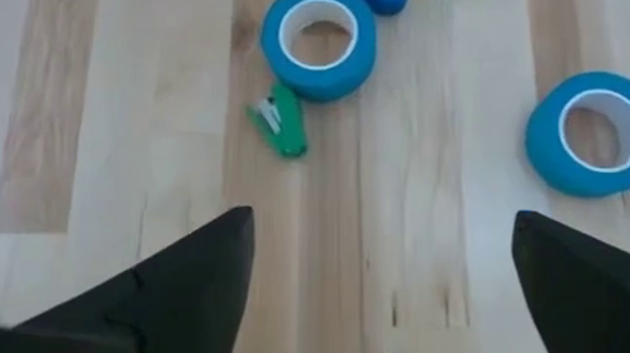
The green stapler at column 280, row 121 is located 16.5 cm from the end effector's fingertips.
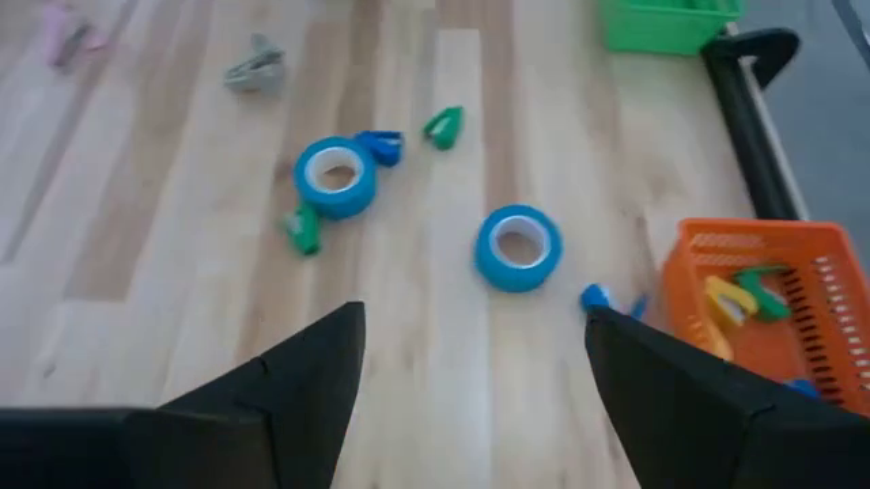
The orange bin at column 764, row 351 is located 30.9 cm from the end effector's fingertips.
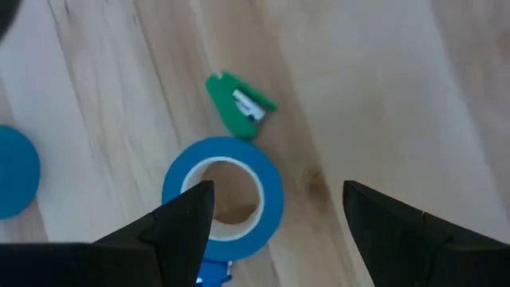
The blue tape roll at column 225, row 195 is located 5.3 cm from the end effector's fingertips.
